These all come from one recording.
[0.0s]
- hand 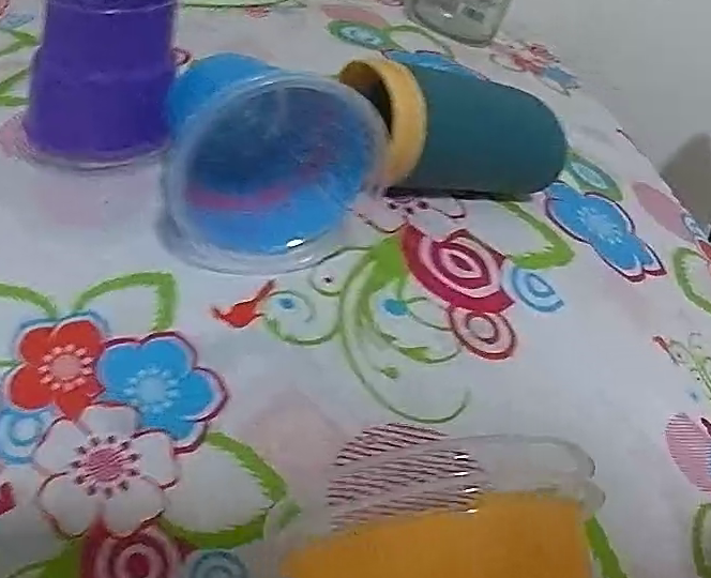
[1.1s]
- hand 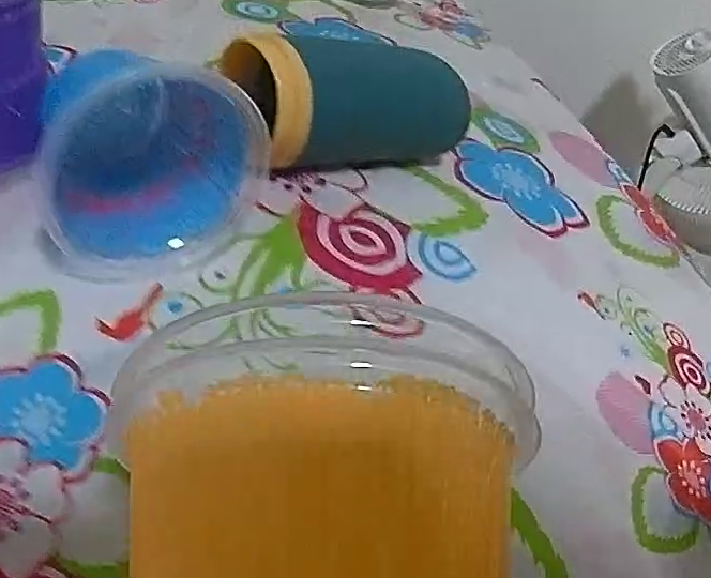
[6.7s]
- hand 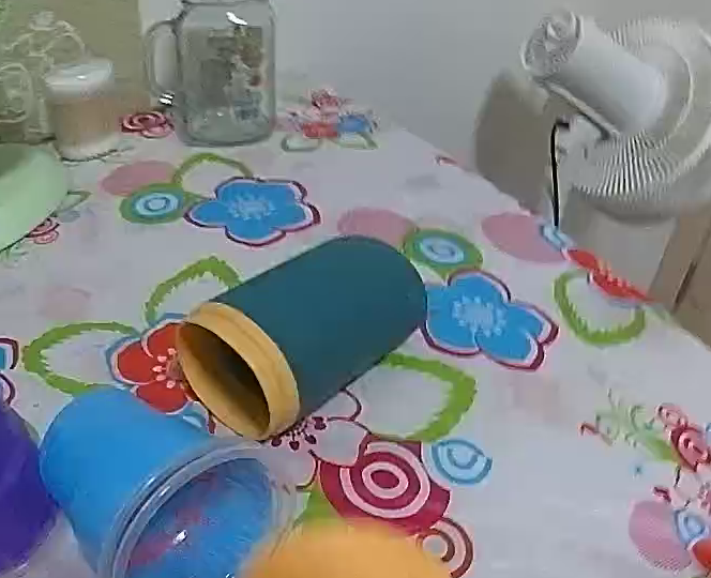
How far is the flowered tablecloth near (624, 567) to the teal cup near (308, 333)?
16.6 cm
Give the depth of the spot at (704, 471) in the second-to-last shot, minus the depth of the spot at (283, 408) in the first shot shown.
4.3 cm
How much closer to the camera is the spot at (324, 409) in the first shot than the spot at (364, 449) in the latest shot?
8.0 cm
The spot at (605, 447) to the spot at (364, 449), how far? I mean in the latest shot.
11.8 cm
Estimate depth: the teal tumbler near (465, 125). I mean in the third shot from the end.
29.2 cm
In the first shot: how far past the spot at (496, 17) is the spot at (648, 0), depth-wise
14.0 cm
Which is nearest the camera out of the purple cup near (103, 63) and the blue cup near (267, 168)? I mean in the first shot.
the purple cup
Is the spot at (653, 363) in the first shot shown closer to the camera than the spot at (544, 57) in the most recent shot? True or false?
true
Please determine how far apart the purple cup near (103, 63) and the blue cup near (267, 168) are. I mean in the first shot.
8.1 cm
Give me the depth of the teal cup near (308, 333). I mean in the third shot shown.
27.0 cm
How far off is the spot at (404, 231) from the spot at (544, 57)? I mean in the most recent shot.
40.0 cm
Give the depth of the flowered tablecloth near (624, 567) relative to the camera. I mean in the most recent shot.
24.3 cm
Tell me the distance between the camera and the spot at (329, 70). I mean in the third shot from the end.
40.9 cm
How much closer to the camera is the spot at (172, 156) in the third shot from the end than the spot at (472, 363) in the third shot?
12.2 cm
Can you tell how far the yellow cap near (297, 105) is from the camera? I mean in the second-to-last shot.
25.7 cm
